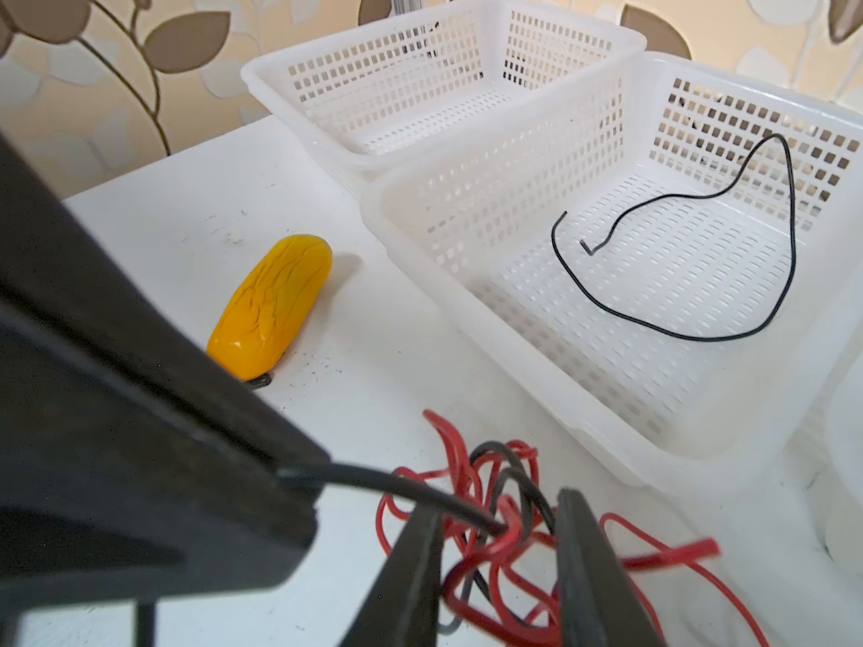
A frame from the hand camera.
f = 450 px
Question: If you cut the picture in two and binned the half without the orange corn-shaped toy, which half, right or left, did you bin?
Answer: right

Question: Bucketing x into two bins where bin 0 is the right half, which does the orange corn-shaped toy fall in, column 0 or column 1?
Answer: column 1

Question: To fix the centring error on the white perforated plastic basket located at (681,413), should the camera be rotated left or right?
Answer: right

